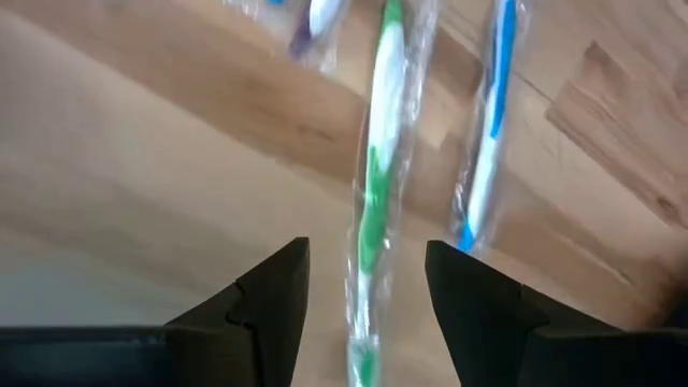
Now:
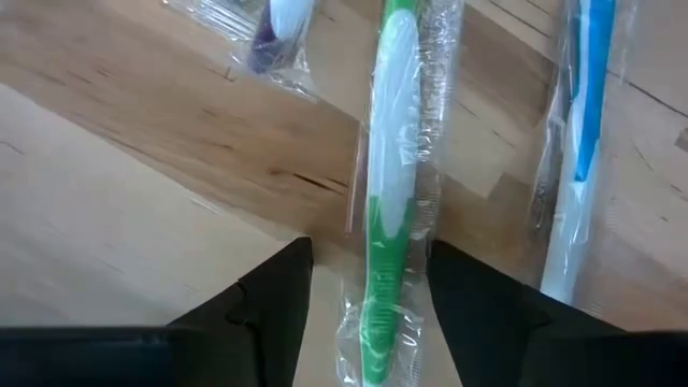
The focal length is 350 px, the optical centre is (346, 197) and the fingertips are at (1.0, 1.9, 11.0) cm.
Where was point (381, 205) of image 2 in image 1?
[378, 153]
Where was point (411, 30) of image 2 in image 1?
[401, 37]
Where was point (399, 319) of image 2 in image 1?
[385, 227]
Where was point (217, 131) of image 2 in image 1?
[262, 100]
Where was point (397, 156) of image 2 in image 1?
[390, 120]
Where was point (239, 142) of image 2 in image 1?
[277, 108]
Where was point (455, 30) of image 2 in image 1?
[427, 39]
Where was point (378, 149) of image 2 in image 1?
[378, 115]
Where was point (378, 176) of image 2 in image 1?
[378, 133]
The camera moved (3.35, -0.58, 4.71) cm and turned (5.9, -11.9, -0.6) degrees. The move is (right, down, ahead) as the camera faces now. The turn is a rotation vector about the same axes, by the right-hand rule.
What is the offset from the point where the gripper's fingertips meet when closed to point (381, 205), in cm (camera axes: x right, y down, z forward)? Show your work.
In image 1: (378, 153)
Lens distortion: small
Without the rotation = (378, 153) rotated by (-5.9, 11.9, 0.6) degrees = (454, 189)
Parallax in x = 454 - 381 = 73 px
Pixels from centre = 454 - 346 = 108 px
Depth = (focal length * move right - pixels from centre * move ahead) / parallax = (350 * 3.35 - 108 * 4.71) / 73 = (1172.5 - 508.68) / 73 = 663.82 / 73 = 9.1 cm
Right of the camera = (x - centre x) * depth / focal length = (381 - 346) * 9.1 / 350 = 0.9 cm
Down from the camera = (y - centre y) * depth / focal length = (205 - 197) * 9.1 / 350 = 0.2 cm
From the fingertips = (right, down, depth) - fingertips = (0.9, 0.2, 9.1) - (1.0, 1.9, 11.0) = (-0.1, -1.7, -1.9) cm
Between the fingers? no
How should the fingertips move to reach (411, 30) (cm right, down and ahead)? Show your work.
In image 1: (401, 37)
Lens distortion: small
Without the rotation = (401, 37) rotated by (-5.9, 11.9, 0.6) degrees = (477, 72)
Parallax in x = 477 - 411 = 66 px
Pixels from centre = 477 - 346 = 131 px
Depth = (focal length * move right - pixels from centre * move ahead) / parallax = (350 * 3.35 - 131 * 4.71) / 66 = (1172.5 - 617.01) / 66 = 555.49 / 66 = 8.4 cm
Right of the camera = (x - centre x) * depth / focal length = (411 - 346) * 8.4 / 350 = 1.6 cm
Down from the camera = (y - centre y) * depth / focal length = (30 - 197) * 8.4 / 350 = -4.0 cm
From the fingertips = (right, down, depth) - fingertips = (1.6, -4.0, 8.4) - (1.0, 1.9, 11.0) = (0.6, -5.9, -2.6) cm
Between the fingers? no
